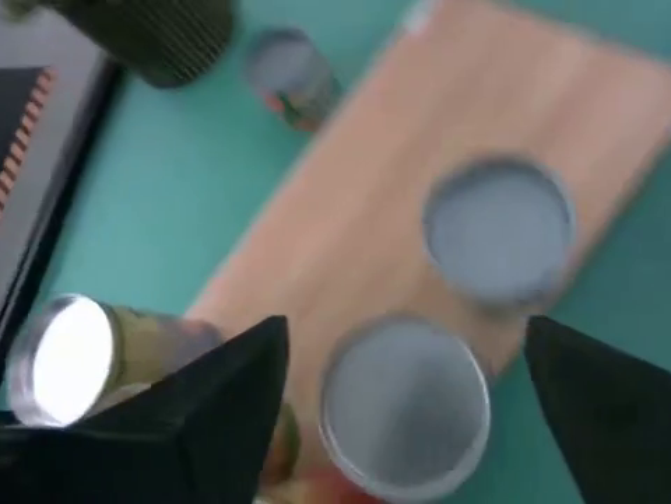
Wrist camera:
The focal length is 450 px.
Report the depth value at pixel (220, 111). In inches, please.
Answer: About 17.4 in.
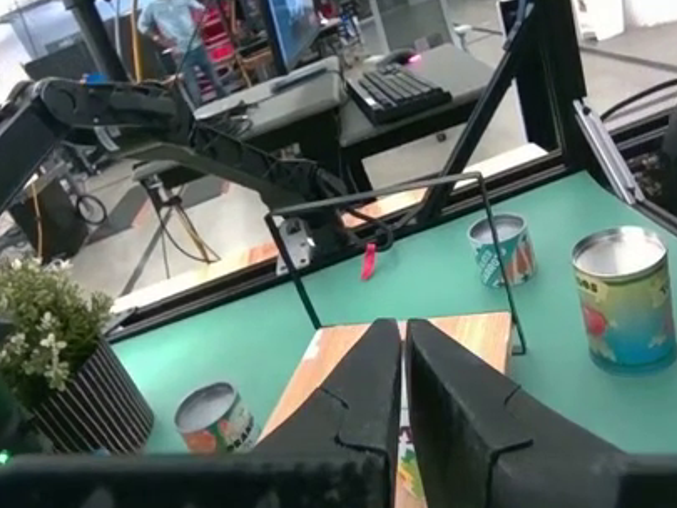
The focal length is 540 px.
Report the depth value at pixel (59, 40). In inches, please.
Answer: About 185.8 in.
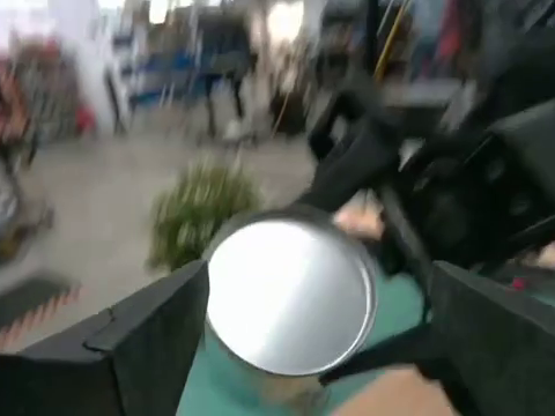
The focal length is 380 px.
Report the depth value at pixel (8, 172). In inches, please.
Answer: About 124.0 in.
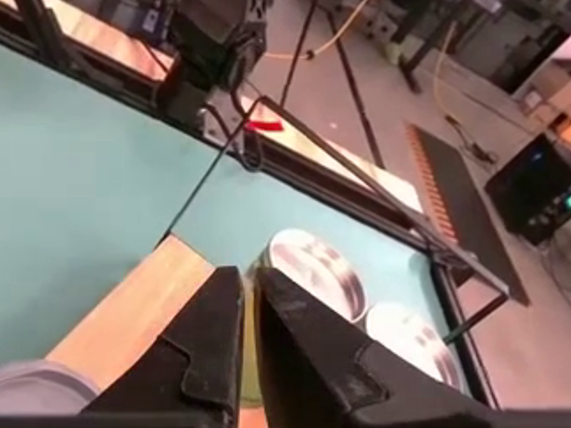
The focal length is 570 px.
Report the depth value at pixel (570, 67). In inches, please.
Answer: About 185.8 in.
